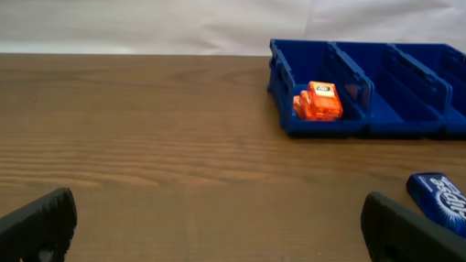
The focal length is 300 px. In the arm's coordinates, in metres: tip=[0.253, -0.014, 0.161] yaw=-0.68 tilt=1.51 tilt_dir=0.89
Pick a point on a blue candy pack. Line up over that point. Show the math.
Blue candy pack: pixel (448, 203)
Where the gripper would land: below the picture
Error right in the picture ≈ 0.218 m
Error up in the picture ≈ 0.136 m
Picture right, in the arm's axes = (cos(yaw), sin(yaw)) = (cos(-0.68), sin(-0.68)) = (0.778, -0.629)
Picture up, in the arm's axes = (-sin(yaw), cos(yaw)) = (0.629, 0.778)
Move = error right × picture right + error up × picture up = 0.218 × (0.778, -0.629) + 0.136 × (0.629, 0.778) = (0.255, -0.031) m
Goal = tip + move = (0.253, -0.014) + (0.255, -0.031) = (0.508, -0.045) m
Distance to move = √(0.255² + (-0.031)²) = 0.257 m
Lined up before moving (within 0.02 m)? 0.257 ≥ 0.02, so no
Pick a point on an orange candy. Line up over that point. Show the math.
Orange candy: pixel (319, 101)
Where the gripper would land: below the picture
Error right in the picture ≈ 0.129 m
Error up in the picture ≈ 0.281 m
Picture right, in the arm's axes = (cos(yaw), sin(yaw)) = (cos(-0.68), sin(-0.68)) = (0.778, -0.629)
Picture up, in the arm's axes = (-sin(yaw), cos(yaw)) = (0.629, 0.778)
Move = error right × picture right + error up × picture up = 0.129 × (0.778, -0.629) + 0.281 × (0.629, 0.778) = (0.277, 0.137) m
Goal = tip + move = (0.253, -0.014) + (0.277, 0.137) = (0.530, 0.123) m
Distance to move = √(0.277² + 0.137²) = 0.309 m
Lined up before moving (within 0.02 m)? 0.309 ≥ 0.02, so no
